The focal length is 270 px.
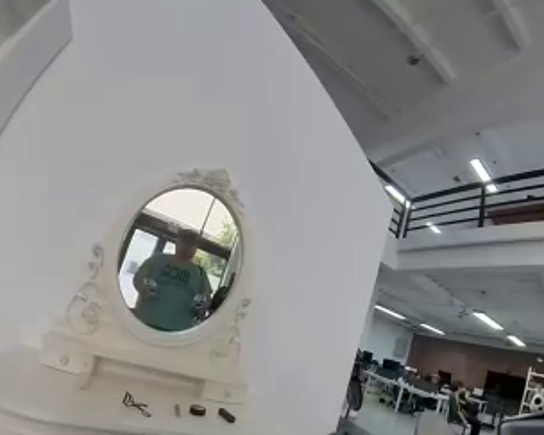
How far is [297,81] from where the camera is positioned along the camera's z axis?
148.3 cm

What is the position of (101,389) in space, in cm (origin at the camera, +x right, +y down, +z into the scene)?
(-54.9, 46.7, 67.4)

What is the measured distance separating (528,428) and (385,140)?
579.2 cm

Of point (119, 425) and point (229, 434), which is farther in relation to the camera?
point (229, 434)

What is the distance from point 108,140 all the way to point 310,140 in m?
0.904

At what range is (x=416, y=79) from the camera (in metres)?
4.417

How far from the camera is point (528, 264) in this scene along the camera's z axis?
1.839 meters

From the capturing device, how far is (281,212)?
1276 mm

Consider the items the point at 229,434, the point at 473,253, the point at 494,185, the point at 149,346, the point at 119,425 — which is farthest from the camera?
the point at 494,185

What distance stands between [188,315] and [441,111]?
5.164 metres

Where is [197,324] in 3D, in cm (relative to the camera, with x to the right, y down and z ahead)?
(-30.9, 40.8, 102.7)

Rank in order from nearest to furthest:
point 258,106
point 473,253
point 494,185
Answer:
point 258,106 → point 473,253 → point 494,185

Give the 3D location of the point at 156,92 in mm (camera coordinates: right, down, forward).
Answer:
(-481, -530, 1150)

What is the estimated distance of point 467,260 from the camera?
8.209 ft

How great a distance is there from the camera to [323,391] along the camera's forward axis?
1175 millimetres

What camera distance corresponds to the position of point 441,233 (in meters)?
2.947

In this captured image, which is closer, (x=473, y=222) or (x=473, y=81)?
(x=473, y=222)

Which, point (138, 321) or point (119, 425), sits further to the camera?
point (138, 321)

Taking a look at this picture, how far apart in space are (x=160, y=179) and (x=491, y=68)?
17.414 ft

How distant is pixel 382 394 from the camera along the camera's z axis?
4.533 meters

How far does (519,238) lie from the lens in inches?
77.88

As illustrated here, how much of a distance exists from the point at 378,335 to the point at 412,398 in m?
1.874

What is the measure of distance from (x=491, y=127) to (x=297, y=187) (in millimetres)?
4042
